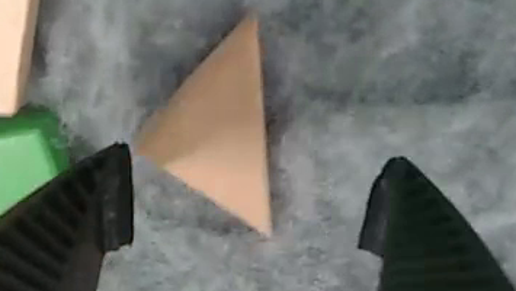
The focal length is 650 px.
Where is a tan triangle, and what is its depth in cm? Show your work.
Position in the image: (205, 136)
Edges: (140, 132), (265, 125)
Size in the image = sqrt((265 - 140)**2 + (132 - 125)**2) = 125 px
Physical size ~ 2.3 cm
Distance = focal length * physical size / size in the image = 650 * 2.3 / 125 = 12.0 cm
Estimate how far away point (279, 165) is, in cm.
13.5
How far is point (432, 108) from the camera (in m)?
0.127
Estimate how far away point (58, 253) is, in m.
0.098
